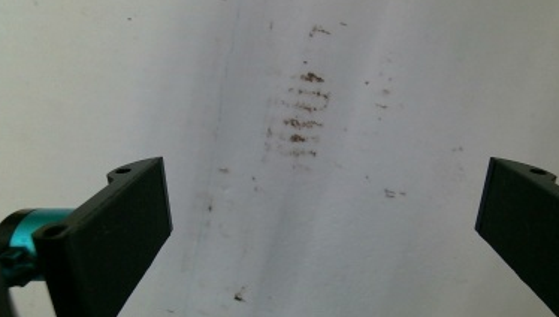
**Distance of the surface at (x=390, y=283) from the lens?**
The distance from the camera to the surface at (x=390, y=283) is 24.7 cm.

**From the camera, how far is the surface at (x=232, y=269)?**
The depth of the surface at (x=232, y=269) is 25.7 cm.

**Looking at this photo, what's the depth of the surface at (x=489, y=257)?**
The surface at (x=489, y=257) appears at a camera distance of 23.8 cm.

